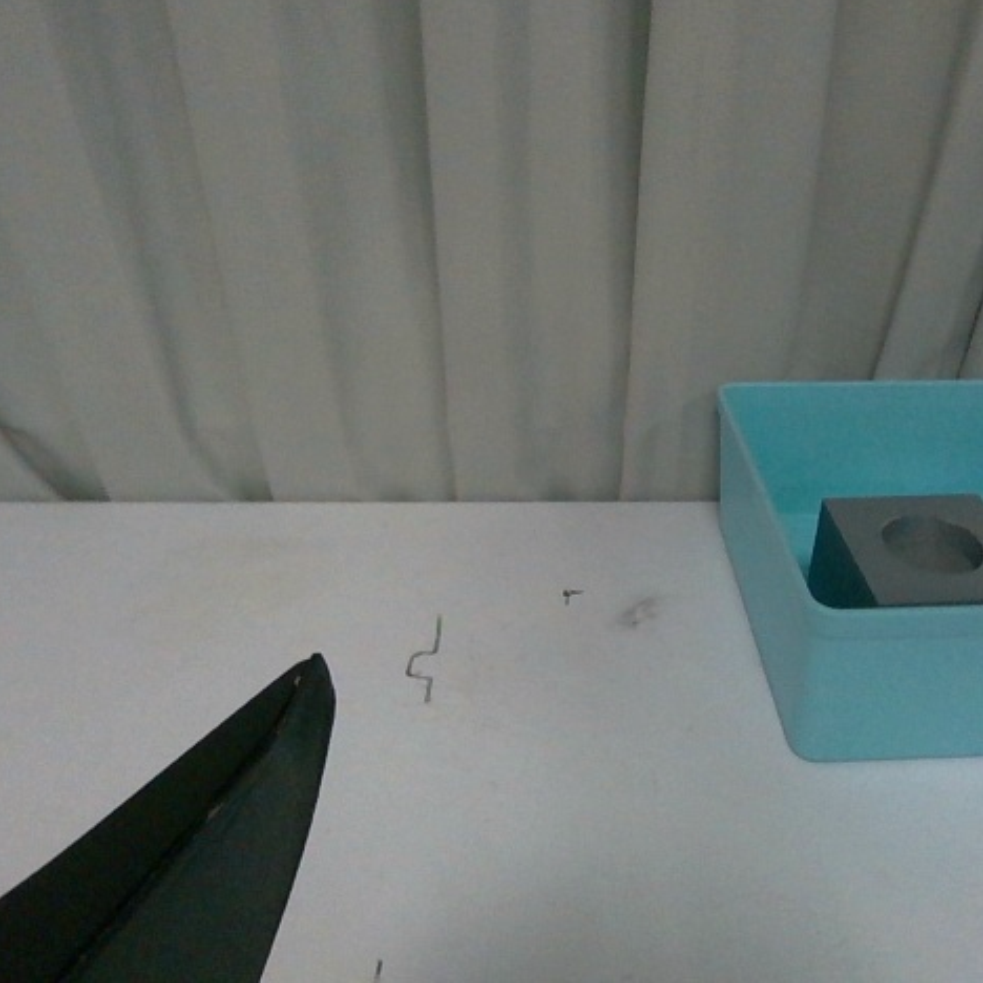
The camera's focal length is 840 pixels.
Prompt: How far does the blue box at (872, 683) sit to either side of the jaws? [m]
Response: Looks like 0.123 m to the right.

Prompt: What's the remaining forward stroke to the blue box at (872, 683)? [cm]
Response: Around 20.5 cm to go.

